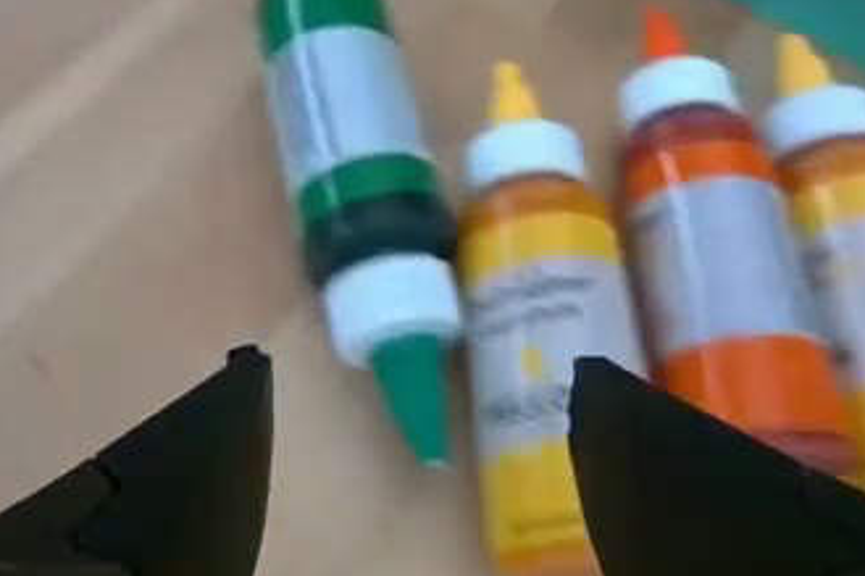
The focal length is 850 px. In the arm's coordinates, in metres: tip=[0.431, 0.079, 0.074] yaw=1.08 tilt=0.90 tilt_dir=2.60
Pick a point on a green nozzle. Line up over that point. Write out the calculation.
Green nozzle: at (411, 369)
Where the gripper would land: (365, 537)
Error right in the picture ≈ 0.008 m
Error up in the picture ≈ 0.028 m
Picture right, in the arm's axes = (cos(yaw), sin(yaw)) = (cos(1.08), sin(1.08)) = (0.471, 0.882)
Picture up, in the arm's axes = (-sin(yaw), cos(yaw)) = (-0.882, 0.471)
Move = error right * picture right + error up * picture up = 0.008 * (0.471, 0.882) + 0.028 * (-0.882, 0.471) = (-0.021, 0.020) m
New position = tip + move = (0.431, 0.079) + (-0.021, 0.020) = (0.410, 0.099) m
Distance to move = sqrt((-0.021)^2 + 0.020^2) = 0.029 m
Lined up before the move (within 0.02 m)? 0.029 >= 0.02, so no
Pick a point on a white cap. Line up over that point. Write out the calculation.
White cap: at (679, 80)
Where the gripper would land: (365, 537)
Error right in the picture ≈ 0.073 m
Error up in the picture ≈ 0.097 m
Picture right, in the arm's axes = (cos(yaw), sin(yaw)) = (cos(1.08), sin(1.08)) = (0.471, 0.882)
Picture up, in the arm's axes = (-sin(yaw), cos(yaw)) = (-0.882, 0.471)
Move = error right * picture right + error up * picture up = 0.073 * (0.471, 0.882) + 0.097 * (-0.882, 0.471) = (-0.051, 0.110) m
New position = tip + move = (0.431, 0.079) + (-0.051, 0.110) = (0.380, 0.189) m
Distance to move = sqrt((-0.051)^2 + 0.110^2) = 0.121 m
Lined up before the move (within 0.02 m)? 0.121 >= 0.02, so no
